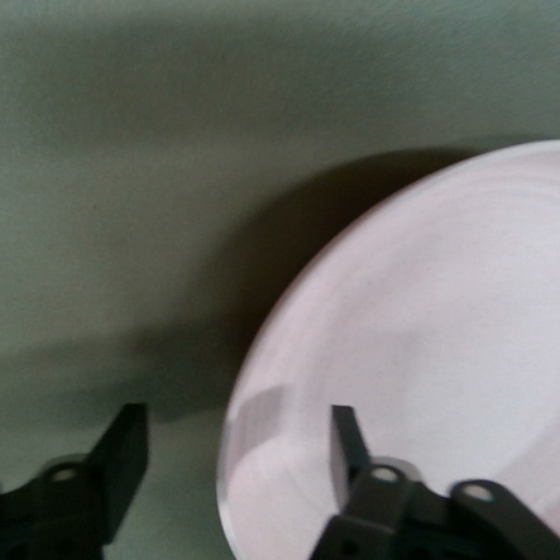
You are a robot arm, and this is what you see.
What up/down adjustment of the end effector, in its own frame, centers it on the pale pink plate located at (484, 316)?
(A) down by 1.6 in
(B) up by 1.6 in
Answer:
(B)
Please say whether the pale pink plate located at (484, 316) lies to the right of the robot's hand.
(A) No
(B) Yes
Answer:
(B)
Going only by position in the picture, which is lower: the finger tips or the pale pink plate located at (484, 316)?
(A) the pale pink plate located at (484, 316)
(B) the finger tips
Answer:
(B)
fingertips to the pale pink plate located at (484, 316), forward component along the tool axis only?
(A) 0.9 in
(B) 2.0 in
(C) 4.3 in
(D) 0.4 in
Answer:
(A)
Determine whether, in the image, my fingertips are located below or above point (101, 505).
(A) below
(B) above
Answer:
(B)
